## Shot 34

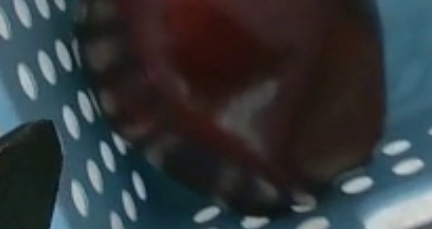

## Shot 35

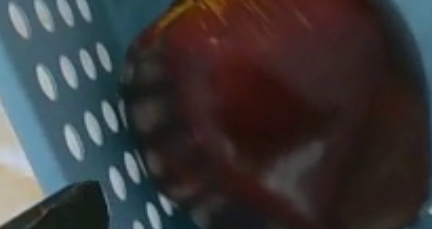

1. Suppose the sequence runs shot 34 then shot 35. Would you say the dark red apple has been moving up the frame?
no
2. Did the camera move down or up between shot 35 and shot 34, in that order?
down
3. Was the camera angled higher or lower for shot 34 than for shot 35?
lower
